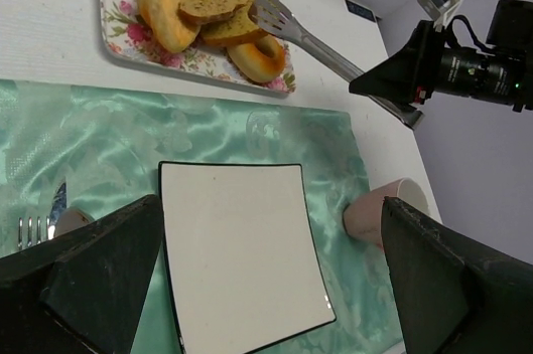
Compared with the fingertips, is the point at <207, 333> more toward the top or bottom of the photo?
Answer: bottom
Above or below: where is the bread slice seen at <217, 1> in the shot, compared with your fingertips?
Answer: above
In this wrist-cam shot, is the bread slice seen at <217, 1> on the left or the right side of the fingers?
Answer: left
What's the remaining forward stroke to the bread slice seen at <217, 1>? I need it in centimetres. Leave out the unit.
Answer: 36.5
